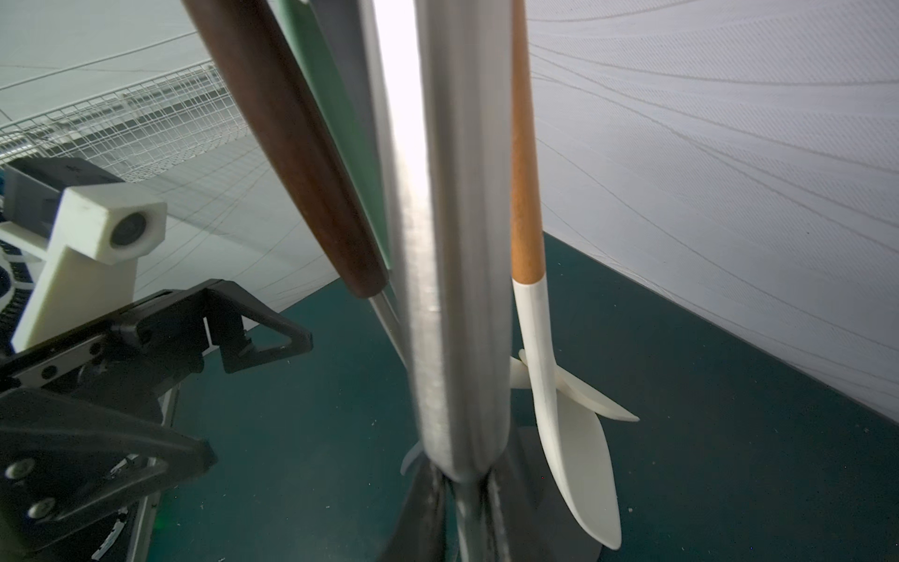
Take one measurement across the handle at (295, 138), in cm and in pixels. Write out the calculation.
Real span ≈ 1.9 cm
Opposite edges: (266, 154), (325, 123)
Apparent span = √((325 - 266)² + (154 - 123)²) = 67 px
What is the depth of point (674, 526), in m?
0.286
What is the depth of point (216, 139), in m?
0.531
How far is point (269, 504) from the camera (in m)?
0.387
